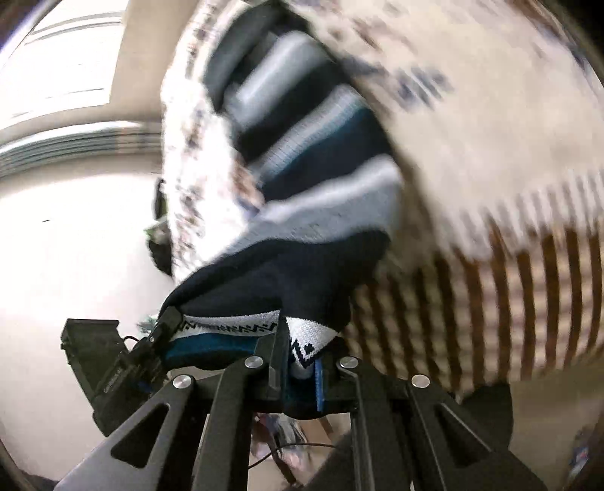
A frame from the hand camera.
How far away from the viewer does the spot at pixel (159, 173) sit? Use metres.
1.734 metres
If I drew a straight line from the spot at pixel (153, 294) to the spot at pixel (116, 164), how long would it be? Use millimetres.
1270 millimetres
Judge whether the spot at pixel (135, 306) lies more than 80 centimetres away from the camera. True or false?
True
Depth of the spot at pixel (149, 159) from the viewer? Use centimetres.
168.4 centimetres
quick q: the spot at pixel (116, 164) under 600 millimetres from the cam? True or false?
False
